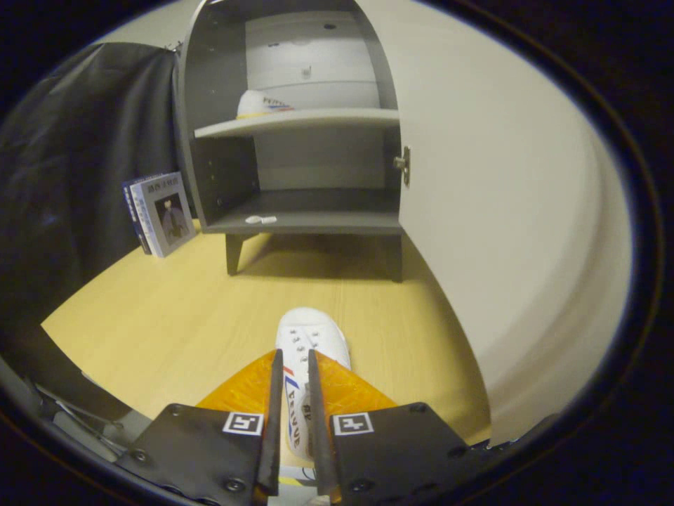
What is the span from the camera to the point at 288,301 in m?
0.409

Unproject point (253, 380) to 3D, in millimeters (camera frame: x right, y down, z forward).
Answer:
(-41, 77, 97)

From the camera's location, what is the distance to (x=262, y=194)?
611 millimetres

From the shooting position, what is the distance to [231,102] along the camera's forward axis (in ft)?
1.251

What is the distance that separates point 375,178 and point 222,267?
51.9 cm

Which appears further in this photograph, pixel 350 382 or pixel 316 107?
pixel 316 107

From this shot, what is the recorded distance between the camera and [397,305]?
1.328 feet

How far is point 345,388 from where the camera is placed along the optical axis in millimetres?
97

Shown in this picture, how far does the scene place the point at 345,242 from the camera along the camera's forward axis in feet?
2.024

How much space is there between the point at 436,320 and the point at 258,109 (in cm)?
52.3

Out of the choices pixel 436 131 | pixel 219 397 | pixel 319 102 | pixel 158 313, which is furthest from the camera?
pixel 319 102

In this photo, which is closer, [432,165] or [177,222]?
[432,165]

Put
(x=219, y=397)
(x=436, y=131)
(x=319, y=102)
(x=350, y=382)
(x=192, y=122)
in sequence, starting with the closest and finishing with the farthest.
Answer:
1. (x=219, y=397)
2. (x=350, y=382)
3. (x=436, y=131)
4. (x=192, y=122)
5. (x=319, y=102)

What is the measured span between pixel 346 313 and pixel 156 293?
0.423 metres

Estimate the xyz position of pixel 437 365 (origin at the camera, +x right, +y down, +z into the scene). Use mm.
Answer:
(157, 186, 280)

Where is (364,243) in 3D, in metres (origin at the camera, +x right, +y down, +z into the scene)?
(0.073, -0.029, 0.616)

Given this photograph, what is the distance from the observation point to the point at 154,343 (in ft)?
0.910

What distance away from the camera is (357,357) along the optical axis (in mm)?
301

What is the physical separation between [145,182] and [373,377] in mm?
703

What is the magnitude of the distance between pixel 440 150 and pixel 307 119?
0.224 m

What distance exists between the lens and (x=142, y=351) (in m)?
0.252

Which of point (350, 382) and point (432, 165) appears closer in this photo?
point (350, 382)

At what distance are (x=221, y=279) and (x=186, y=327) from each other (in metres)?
0.160
